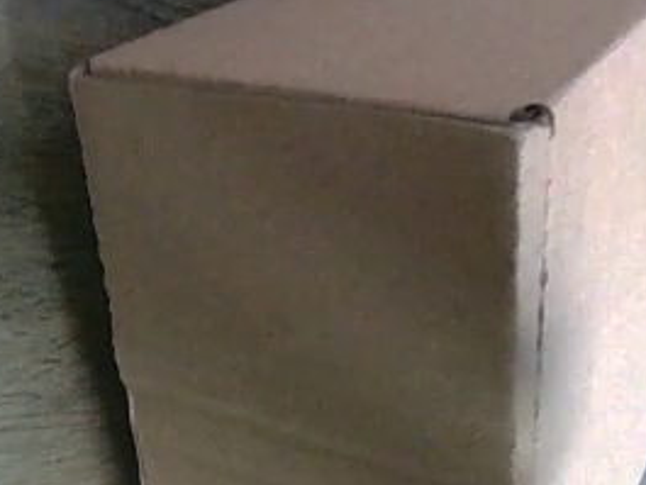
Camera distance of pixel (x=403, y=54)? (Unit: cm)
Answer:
Roughly 9.6 centimetres
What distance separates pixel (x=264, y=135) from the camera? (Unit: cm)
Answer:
Roughly 9.0 centimetres
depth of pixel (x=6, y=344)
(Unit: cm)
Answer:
Roughly 11.3 centimetres
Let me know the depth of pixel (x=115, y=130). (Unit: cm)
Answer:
Roughly 10.0 centimetres
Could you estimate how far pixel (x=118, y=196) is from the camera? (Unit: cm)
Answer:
Roughly 10.4 centimetres
